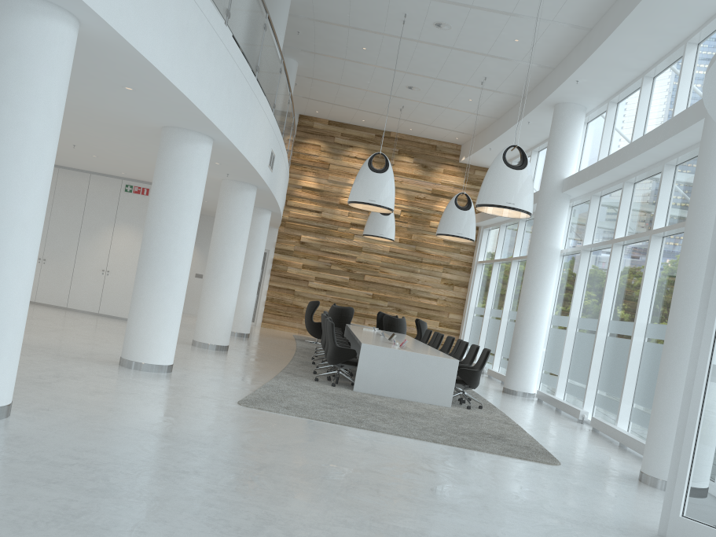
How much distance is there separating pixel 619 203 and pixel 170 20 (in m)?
8.51

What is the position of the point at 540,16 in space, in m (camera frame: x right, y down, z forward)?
(3.13, -4.31, 12.14)

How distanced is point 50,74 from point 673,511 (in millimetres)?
5664

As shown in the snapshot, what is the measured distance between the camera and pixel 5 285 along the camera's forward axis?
514cm

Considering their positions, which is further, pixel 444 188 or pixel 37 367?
pixel 444 188

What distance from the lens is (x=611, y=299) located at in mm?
12018

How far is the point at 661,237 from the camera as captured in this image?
10.5 m

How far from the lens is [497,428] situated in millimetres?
9100

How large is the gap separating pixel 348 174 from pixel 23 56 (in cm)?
1692

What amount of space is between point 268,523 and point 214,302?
353 inches

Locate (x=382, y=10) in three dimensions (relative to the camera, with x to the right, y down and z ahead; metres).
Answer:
(0.45, -4.75, 13.12)

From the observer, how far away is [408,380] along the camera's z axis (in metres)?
10.4

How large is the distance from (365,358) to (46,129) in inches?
241

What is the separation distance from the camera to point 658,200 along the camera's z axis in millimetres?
10511

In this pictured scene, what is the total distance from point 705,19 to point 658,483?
22.0ft

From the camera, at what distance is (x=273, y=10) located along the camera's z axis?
1291 centimetres

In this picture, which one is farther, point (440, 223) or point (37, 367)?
point (440, 223)

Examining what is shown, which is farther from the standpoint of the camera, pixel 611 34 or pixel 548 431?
pixel 611 34

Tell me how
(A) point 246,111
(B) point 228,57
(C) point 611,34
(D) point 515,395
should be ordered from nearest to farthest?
(B) point 228,57 < (A) point 246,111 < (C) point 611,34 < (D) point 515,395

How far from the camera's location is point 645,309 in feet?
34.2

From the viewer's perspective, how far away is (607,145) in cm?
1374

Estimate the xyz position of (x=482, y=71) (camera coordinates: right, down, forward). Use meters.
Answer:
(2.70, -4.25, 15.24)

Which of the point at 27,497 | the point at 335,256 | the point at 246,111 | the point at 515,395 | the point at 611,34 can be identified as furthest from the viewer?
the point at 335,256
